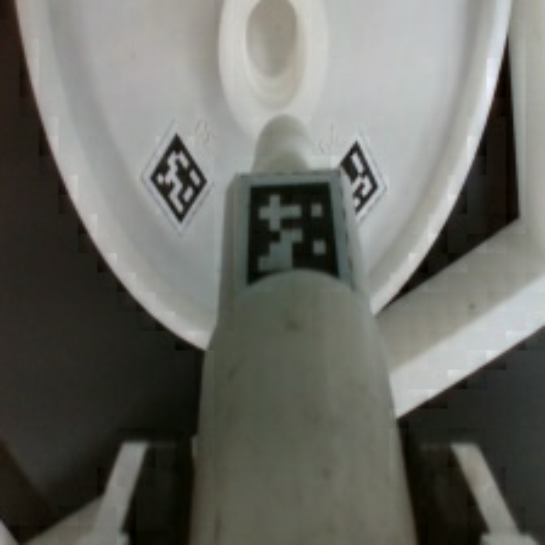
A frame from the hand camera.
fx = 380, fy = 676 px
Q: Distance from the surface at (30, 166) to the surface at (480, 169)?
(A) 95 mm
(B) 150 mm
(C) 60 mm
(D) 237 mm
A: (D)
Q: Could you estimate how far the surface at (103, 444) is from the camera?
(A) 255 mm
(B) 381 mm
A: (A)
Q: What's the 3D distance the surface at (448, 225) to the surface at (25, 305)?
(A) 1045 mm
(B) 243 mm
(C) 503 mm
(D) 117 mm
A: (B)
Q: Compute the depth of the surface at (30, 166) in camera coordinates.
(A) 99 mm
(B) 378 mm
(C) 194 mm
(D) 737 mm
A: (C)
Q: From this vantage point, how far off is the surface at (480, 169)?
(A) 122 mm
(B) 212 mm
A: (B)
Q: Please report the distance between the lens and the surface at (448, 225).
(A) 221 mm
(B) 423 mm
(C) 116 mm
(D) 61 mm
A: (A)
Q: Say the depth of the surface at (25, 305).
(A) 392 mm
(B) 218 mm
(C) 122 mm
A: (B)
